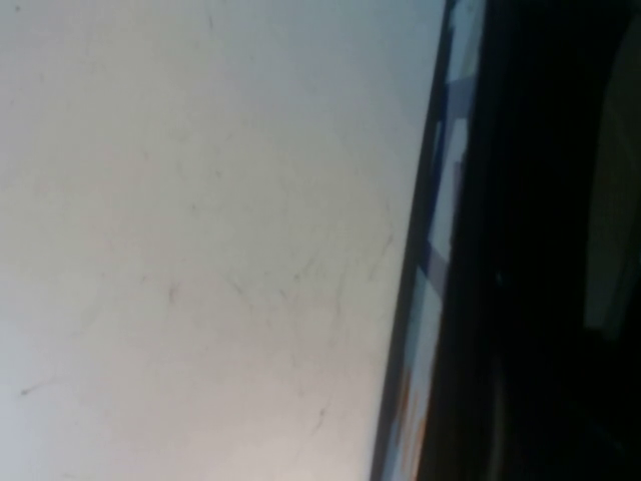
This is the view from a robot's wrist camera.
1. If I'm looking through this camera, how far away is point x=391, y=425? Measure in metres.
0.150 m
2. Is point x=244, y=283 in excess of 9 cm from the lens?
yes
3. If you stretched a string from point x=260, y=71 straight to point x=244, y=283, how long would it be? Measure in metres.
0.050 m
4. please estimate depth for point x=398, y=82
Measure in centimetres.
13.8 cm
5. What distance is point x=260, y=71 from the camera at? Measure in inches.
5.5 in
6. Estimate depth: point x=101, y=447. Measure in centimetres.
15.7 cm
